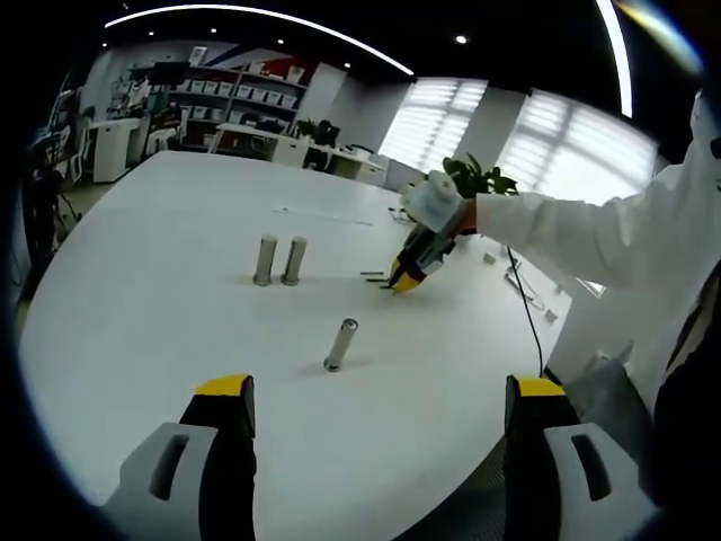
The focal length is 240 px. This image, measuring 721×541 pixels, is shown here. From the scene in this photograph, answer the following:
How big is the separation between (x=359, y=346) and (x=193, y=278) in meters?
0.23

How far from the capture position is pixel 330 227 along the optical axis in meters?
0.53

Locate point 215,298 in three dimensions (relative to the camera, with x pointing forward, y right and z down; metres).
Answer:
(0.230, -0.185, 0.026)

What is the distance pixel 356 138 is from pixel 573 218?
516.5cm

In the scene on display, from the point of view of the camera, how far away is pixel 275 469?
0.12m

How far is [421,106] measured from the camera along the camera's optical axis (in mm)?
3185

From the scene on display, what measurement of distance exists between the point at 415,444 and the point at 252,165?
96.8 cm

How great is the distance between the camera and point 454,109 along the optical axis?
2.72 m

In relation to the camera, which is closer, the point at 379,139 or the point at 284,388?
the point at 284,388

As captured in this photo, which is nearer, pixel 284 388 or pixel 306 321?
pixel 284 388

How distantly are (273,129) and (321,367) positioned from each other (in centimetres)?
356.8

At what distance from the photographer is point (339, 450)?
0.16 metres

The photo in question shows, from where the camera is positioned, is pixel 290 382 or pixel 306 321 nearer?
pixel 290 382

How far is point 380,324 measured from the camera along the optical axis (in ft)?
1.05

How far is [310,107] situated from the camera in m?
3.89

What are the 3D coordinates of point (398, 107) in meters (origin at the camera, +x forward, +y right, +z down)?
(3.598, 0.411, -3.084)

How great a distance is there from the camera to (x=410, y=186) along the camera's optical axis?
1662 mm

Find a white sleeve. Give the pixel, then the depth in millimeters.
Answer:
(563, 225), 233 millimeters
